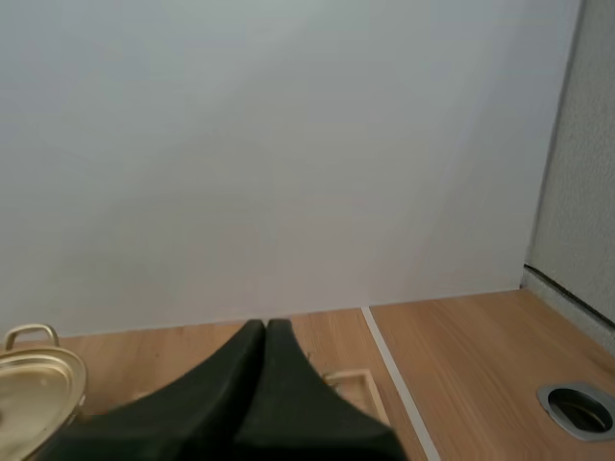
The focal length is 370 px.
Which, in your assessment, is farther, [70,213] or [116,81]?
[70,213]

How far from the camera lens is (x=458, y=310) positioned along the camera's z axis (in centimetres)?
55.2

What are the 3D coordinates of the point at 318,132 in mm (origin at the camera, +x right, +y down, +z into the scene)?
(11, -126, 458)

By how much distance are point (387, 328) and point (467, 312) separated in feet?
0.42

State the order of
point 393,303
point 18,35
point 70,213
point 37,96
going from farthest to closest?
point 393,303 > point 70,213 > point 37,96 > point 18,35

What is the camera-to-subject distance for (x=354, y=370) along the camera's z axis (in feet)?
1.37

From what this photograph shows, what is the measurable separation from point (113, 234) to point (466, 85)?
48.5cm

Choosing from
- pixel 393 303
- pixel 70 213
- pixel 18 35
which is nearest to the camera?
pixel 18 35

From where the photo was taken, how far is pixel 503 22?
17.25 inches

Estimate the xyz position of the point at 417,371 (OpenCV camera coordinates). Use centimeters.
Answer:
(12.9, 16.4, 44.4)

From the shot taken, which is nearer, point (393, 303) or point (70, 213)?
point (70, 213)

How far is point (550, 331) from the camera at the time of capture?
49.8cm

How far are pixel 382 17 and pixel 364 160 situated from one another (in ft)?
0.54

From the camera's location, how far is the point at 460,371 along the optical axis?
441 millimetres

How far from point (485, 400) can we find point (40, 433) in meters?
0.42

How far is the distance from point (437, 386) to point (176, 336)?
35.0 centimetres

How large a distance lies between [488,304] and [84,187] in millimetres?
580

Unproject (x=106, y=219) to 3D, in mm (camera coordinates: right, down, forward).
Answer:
(-257, -19, 468)

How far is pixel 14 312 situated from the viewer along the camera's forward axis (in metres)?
0.51

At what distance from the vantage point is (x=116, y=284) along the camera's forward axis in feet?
1.66

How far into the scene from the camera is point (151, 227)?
1.572 feet

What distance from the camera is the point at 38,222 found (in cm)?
45.9

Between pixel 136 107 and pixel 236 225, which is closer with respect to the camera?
pixel 136 107
